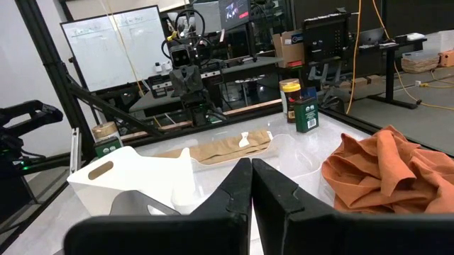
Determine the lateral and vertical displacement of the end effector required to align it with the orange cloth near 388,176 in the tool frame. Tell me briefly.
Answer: Go 179 mm right and 96 mm down.
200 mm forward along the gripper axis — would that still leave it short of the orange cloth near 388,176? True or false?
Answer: False
